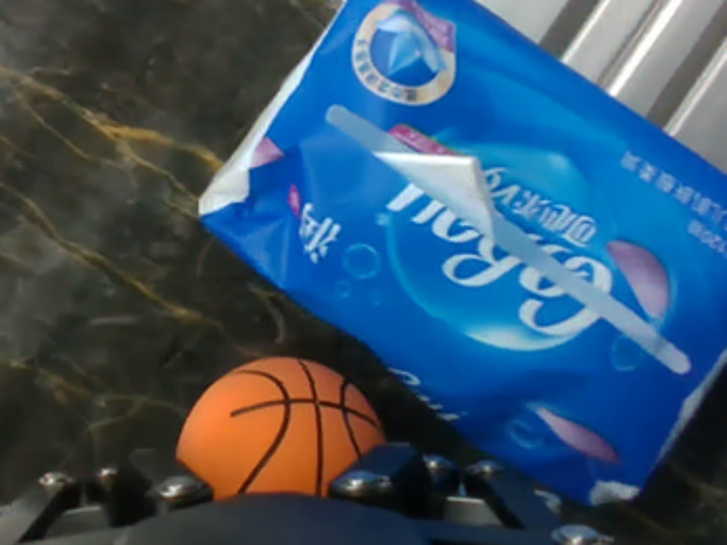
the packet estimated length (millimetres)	137
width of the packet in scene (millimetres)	95
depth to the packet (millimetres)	240
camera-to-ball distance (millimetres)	244
